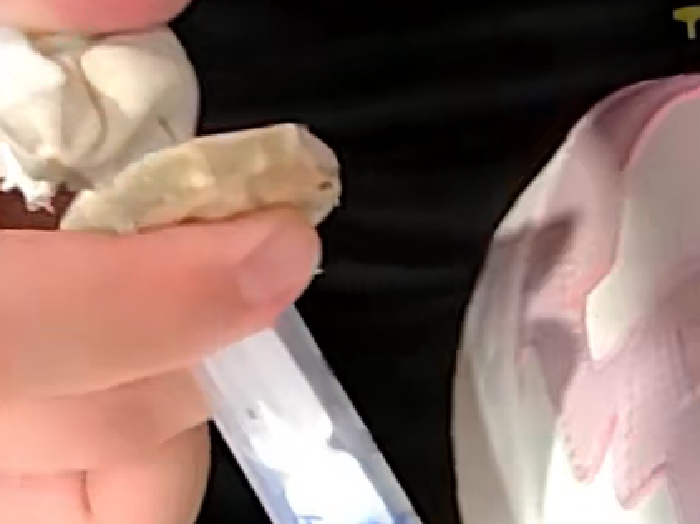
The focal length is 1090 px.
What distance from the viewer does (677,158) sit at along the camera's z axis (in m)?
0.191

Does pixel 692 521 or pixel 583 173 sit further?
pixel 583 173

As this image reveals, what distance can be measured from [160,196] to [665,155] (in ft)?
0.338

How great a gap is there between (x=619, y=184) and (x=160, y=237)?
92mm

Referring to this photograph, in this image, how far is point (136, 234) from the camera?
127 millimetres

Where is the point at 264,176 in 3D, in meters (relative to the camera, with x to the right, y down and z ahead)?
(-0.010, -0.010, 0.128)

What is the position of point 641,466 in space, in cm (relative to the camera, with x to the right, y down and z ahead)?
(3.9, 2.8, 14.5)

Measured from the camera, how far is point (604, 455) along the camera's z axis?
153mm

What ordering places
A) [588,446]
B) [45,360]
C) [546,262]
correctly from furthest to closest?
[546,262]
[588,446]
[45,360]

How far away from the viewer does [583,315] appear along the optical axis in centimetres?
17.4

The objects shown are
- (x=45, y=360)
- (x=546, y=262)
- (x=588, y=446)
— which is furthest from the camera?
(x=546, y=262)

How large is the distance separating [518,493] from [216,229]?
0.076 m

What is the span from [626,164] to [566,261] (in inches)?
0.85

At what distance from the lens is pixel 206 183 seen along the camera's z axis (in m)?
0.125

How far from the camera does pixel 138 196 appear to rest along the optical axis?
0.126 m

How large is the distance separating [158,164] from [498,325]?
89mm

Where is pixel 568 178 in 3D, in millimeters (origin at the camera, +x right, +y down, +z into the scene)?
(41, -16, 203)

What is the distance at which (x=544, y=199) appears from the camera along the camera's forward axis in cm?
20.7

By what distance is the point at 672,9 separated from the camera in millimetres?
263

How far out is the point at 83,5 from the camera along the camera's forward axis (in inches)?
5.37

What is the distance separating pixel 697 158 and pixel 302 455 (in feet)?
0.313

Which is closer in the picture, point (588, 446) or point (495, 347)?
point (588, 446)

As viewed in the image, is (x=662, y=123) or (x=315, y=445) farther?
(x=662, y=123)
